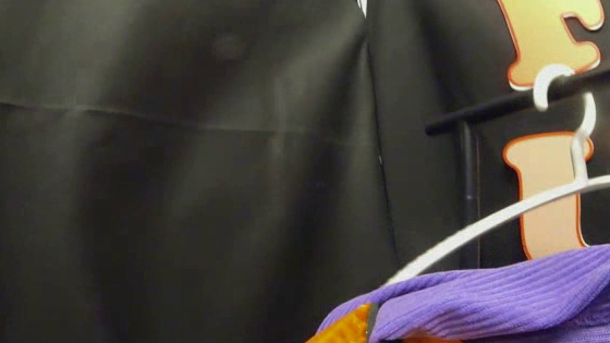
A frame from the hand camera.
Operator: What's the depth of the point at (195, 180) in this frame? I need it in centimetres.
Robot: 48.1
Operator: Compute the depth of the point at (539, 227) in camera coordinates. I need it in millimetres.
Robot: 460
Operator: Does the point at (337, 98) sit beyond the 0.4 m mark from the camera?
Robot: yep
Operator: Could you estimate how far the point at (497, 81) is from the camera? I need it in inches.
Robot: 22.9
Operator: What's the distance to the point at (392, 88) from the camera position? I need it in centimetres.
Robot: 79.0
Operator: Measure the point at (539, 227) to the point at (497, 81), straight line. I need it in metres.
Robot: 0.335
